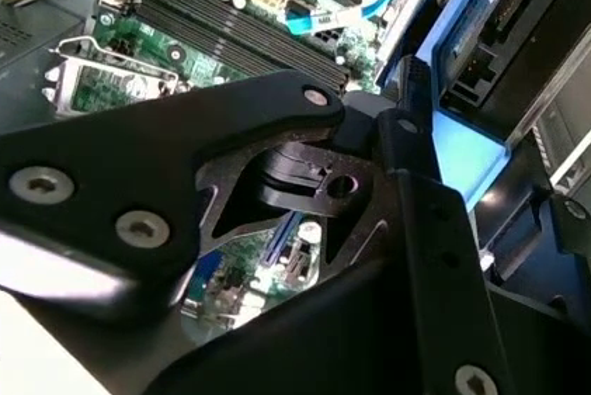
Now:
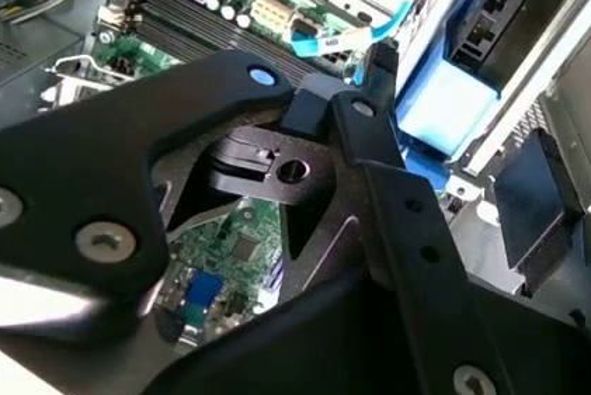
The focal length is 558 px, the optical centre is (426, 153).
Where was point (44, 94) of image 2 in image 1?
[48, 74]
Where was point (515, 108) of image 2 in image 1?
hidden
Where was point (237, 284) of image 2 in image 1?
[235, 259]
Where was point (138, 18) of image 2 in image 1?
[137, 1]
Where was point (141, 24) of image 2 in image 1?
[140, 6]
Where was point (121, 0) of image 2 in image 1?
out of view
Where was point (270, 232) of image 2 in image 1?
hidden
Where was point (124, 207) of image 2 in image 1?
on the gripper
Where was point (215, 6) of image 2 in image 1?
out of view
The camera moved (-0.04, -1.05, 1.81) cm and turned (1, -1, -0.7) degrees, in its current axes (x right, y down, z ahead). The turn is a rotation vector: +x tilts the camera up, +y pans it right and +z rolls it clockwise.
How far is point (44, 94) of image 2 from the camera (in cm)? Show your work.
In image 1: (48, 74)
Lens distortion: small
With the camera's turn undone = (48, 74) rotated by (-1, 1, 0.7) degrees = (64, 80)
Disparity in x = 64 - 44 = 20 px
Pixels from centre = 64 - 426 = -362 px
Depth = (focal length × move right - pixels from centre × move ahead) / disparity = (558 × (-0.04) - (-362) × 1.81) / 20 = (-22.32 - (-655.22)) / 20 = 632.9 / 20 = 31.6 cm
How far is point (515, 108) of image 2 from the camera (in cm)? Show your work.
In image 1: hidden, so can't triangulate
Depth ≈ 18.5 cm
